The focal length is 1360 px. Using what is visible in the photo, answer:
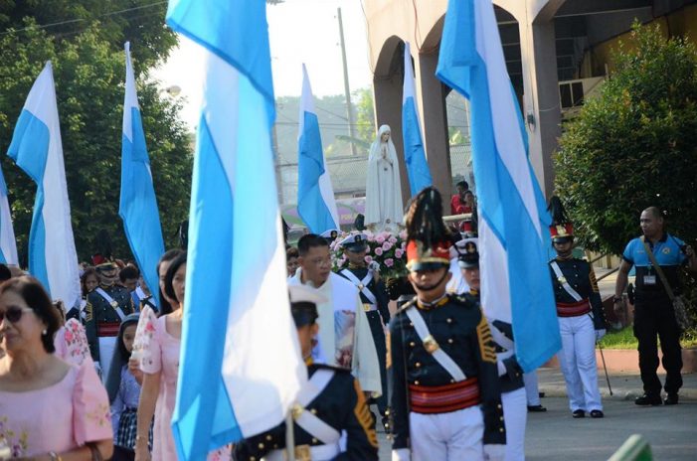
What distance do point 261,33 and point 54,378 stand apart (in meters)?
1.80

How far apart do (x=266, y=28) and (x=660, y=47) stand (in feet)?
39.3

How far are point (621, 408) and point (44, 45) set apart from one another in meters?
23.3

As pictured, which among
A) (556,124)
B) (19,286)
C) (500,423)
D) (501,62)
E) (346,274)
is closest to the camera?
(19,286)

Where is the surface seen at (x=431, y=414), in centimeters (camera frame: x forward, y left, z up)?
(722, -44, -98)

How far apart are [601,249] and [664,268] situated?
142 inches

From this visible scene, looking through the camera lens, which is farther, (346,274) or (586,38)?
(586,38)

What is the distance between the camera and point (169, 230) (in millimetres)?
35906

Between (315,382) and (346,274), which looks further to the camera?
(346,274)

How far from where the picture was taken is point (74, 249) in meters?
12.7

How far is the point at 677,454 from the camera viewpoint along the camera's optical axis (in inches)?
426

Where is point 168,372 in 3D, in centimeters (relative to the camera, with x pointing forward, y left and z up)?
(747, 99, -78)

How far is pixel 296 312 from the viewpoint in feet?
20.0

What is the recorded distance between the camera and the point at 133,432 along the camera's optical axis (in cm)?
918

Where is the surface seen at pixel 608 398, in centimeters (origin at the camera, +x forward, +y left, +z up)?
(1513, -288, -187)

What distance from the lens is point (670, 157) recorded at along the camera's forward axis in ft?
53.0

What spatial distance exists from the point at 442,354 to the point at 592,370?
6.73m

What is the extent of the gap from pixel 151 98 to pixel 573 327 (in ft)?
81.0

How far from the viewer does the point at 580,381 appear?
45.7 feet

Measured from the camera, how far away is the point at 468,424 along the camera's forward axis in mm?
7121

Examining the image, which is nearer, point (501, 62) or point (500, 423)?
point (500, 423)

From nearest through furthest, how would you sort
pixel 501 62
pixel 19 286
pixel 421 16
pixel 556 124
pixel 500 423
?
pixel 19 286 → pixel 500 423 → pixel 501 62 → pixel 556 124 → pixel 421 16

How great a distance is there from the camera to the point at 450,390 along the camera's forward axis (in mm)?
7199
